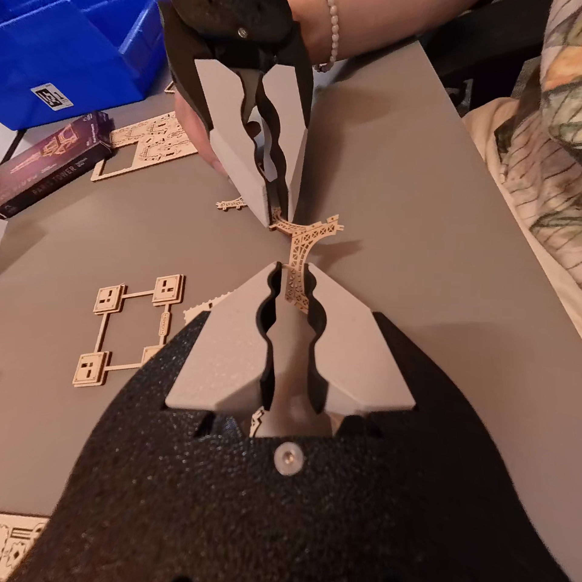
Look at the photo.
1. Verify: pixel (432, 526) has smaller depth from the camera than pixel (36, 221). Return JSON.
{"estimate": true}
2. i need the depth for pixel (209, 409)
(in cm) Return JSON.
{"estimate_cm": 6.3}
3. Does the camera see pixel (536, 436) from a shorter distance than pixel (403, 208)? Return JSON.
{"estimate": true}
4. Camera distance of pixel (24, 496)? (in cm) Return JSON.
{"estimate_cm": 16.8}
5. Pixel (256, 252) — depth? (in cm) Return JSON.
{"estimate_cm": 20.4}
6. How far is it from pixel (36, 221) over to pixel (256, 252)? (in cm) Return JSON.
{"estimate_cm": 29.8}
